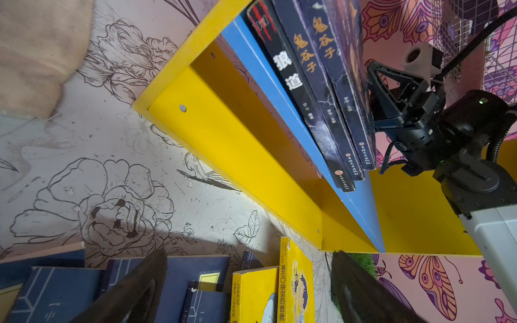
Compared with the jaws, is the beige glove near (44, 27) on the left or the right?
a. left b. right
a.
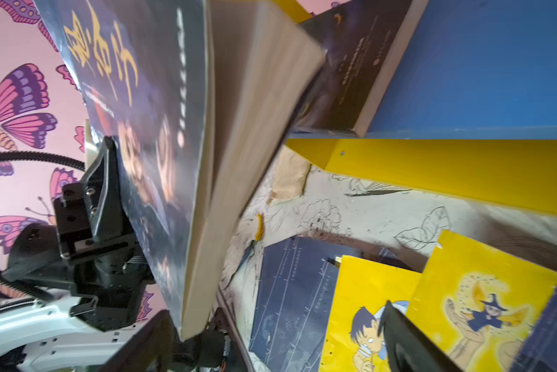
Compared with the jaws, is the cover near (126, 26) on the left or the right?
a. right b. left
b.
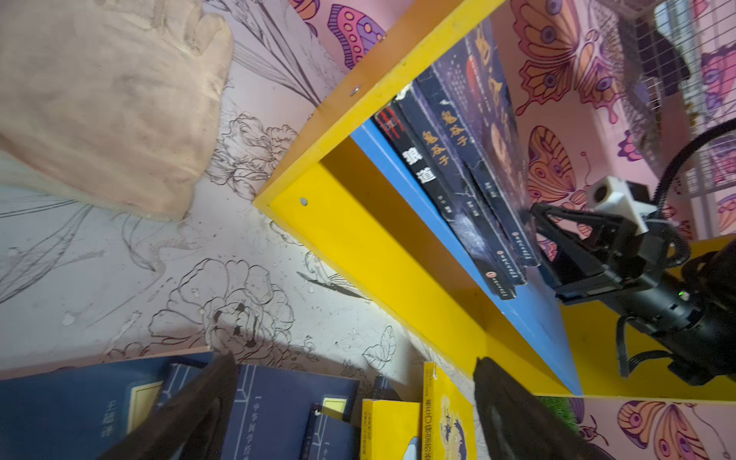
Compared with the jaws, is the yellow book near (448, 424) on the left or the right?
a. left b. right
b.
